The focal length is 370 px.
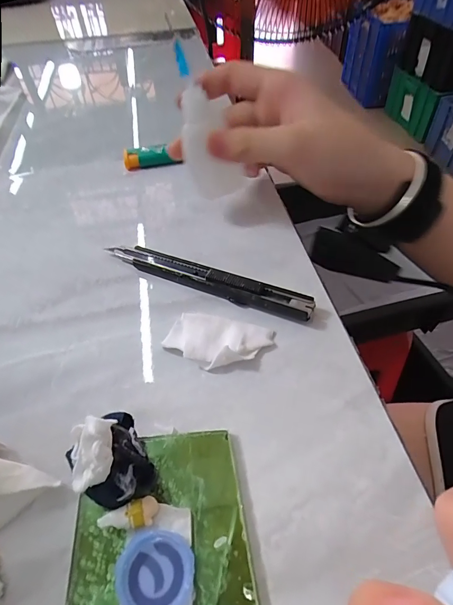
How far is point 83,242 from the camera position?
26.0 cm

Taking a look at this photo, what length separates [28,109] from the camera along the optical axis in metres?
0.41

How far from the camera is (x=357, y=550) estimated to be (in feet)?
0.46

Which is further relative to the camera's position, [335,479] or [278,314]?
[278,314]

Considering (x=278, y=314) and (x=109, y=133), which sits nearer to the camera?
(x=278, y=314)

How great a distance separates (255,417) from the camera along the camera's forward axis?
0.17 metres

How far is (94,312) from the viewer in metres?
0.22

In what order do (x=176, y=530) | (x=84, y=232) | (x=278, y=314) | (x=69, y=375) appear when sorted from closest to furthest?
(x=176, y=530)
(x=69, y=375)
(x=278, y=314)
(x=84, y=232)

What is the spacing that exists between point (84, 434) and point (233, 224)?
0.595 ft

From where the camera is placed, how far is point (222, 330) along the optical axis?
0.20m

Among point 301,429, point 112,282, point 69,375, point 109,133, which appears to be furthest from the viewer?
point 109,133

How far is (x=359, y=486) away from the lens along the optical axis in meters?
0.15

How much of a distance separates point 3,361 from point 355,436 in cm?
18.3

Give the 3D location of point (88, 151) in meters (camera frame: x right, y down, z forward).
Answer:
(-0.129, -0.141, 0.348)

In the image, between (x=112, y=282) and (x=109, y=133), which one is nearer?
(x=112, y=282)

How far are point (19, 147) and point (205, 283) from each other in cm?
26.5

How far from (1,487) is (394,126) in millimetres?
1976

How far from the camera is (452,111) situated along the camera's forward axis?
1.46 m

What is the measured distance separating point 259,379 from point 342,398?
0.04m

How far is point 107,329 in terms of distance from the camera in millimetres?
213

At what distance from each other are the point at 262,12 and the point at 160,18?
0.21m

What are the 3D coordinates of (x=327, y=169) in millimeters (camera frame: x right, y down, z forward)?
(63, -83, 232)

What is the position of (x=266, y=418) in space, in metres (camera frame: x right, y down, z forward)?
(0.019, 0.054, 0.174)
